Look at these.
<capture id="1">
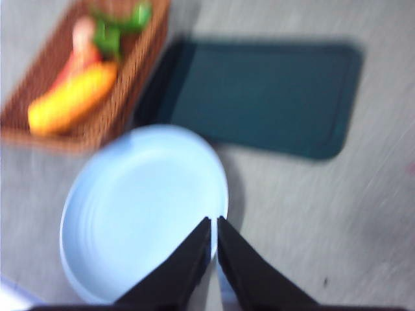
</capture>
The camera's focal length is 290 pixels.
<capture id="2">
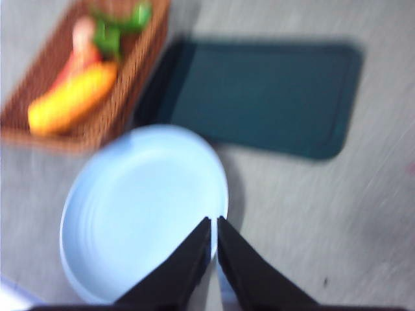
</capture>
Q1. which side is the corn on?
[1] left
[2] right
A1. 1

